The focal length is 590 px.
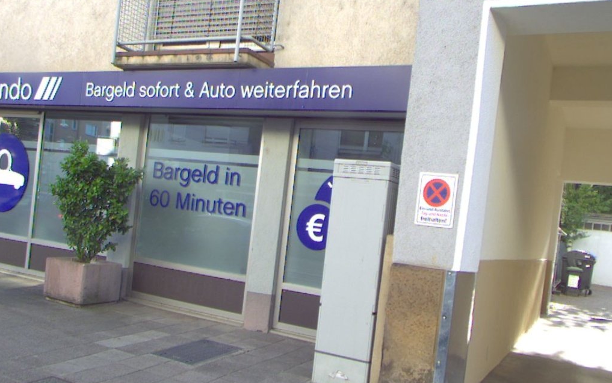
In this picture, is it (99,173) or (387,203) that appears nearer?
(387,203)

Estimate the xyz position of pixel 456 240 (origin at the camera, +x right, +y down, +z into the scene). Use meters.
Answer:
(1.15, 0.37, 4.59)

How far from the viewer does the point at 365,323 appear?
16.0 ft

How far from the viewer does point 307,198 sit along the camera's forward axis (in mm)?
6908

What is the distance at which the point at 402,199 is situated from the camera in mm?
4791

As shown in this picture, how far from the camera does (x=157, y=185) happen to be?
26.7 ft

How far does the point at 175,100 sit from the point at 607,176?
1045 cm

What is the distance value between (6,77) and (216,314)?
454cm

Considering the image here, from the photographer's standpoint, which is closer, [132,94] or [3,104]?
[132,94]

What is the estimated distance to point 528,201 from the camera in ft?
26.9

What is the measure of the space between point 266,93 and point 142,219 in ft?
8.63

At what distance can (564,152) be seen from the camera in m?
13.7

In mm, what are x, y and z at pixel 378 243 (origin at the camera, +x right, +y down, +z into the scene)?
(594, 417, 4895)

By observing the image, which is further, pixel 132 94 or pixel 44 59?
pixel 44 59

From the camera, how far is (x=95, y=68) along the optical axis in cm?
836

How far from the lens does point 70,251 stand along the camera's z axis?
833 centimetres

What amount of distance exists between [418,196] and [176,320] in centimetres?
364

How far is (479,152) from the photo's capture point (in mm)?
4634

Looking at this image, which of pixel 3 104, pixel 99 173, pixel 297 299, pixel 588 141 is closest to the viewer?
pixel 297 299

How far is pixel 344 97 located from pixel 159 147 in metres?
3.20

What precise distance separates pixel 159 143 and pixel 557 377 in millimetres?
5754

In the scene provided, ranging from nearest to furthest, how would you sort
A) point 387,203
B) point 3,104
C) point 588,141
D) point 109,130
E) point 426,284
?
1. point 426,284
2. point 387,203
3. point 3,104
4. point 109,130
5. point 588,141

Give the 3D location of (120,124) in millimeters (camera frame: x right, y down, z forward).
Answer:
(-3099, -1055, 9865)
